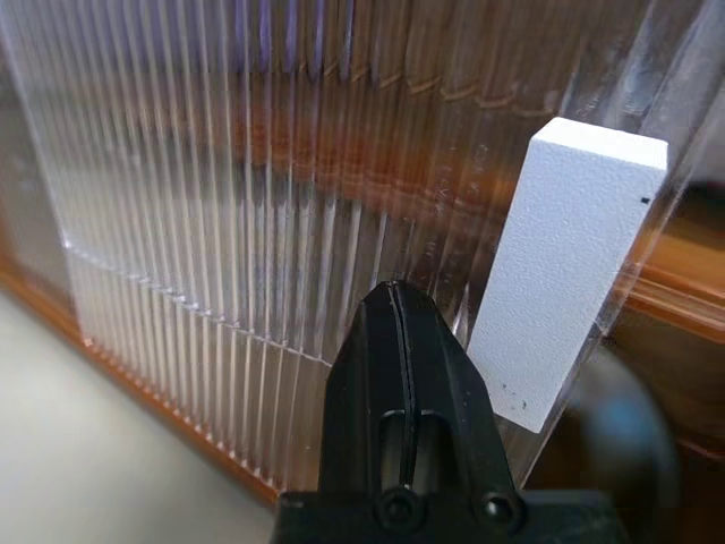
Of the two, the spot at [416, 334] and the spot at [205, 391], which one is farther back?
The spot at [205, 391].

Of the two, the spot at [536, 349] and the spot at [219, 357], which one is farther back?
The spot at [219, 357].

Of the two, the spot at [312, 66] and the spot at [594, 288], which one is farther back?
The spot at [312, 66].

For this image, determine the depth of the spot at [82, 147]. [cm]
16.0 cm.

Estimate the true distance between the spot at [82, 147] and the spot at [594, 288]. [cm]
17.0 cm.

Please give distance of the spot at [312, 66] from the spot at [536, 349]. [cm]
7.7 cm.

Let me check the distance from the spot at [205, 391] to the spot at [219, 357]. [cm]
2.5 cm.

